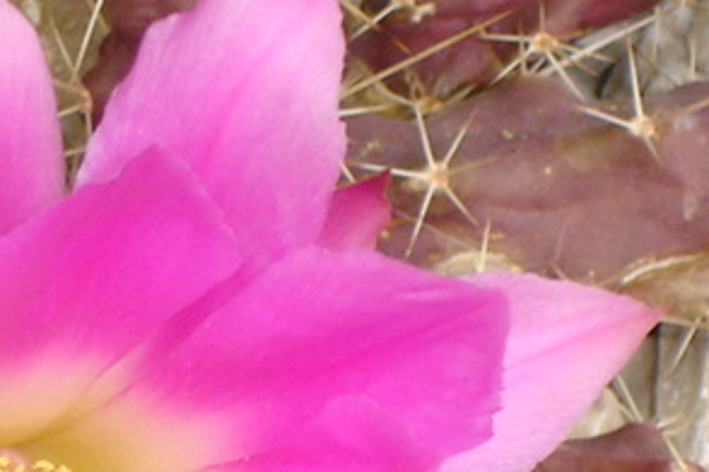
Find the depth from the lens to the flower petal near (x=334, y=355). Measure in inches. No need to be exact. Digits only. 7
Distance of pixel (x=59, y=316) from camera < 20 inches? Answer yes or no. Yes.
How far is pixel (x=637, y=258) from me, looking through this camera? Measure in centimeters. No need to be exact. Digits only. 21
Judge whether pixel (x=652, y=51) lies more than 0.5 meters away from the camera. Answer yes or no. No.
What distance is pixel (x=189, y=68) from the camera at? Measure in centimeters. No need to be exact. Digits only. 17
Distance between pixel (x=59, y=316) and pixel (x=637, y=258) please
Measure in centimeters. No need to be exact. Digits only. 6
